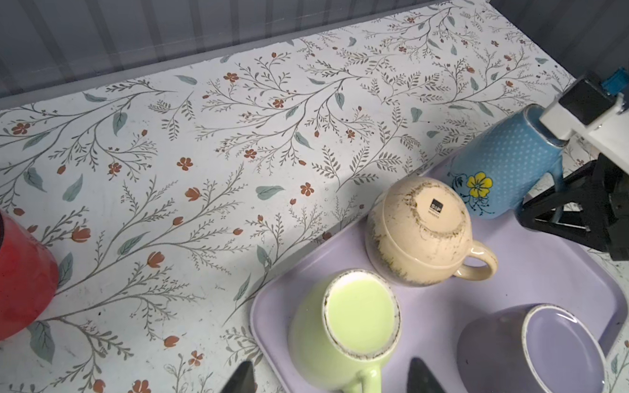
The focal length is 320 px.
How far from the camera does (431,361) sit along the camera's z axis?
307 mm

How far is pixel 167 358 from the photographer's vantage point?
0.918 feet

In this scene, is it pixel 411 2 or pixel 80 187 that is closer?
pixel 80 187

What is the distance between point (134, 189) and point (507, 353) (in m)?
0.383

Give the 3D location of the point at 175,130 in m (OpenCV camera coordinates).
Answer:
(-0.167, -0.075, 0.394)

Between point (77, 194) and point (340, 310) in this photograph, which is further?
point (77, 194)

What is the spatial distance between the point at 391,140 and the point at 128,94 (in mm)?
343

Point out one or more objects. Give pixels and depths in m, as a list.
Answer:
- beige mug (416, 226): 0.275 m
- blue mug (505, 162): 0.307 m
- purple mug (534, 363): 0.235 m
- green mug (343, 334): 0.208 m

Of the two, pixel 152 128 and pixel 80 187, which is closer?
pixel 80 187

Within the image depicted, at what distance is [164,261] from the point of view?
1.044ft

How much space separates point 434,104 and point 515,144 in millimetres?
215

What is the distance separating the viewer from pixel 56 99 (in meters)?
0.389

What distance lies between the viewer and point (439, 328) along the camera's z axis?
0.324 meters

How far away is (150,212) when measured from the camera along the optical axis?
0.340m

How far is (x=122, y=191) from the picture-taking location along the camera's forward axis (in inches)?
13.61

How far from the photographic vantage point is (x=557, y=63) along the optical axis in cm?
61.4

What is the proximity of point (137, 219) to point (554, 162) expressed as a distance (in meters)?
0.417

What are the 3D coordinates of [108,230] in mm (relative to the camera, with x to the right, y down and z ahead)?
(-202, 31, 325)
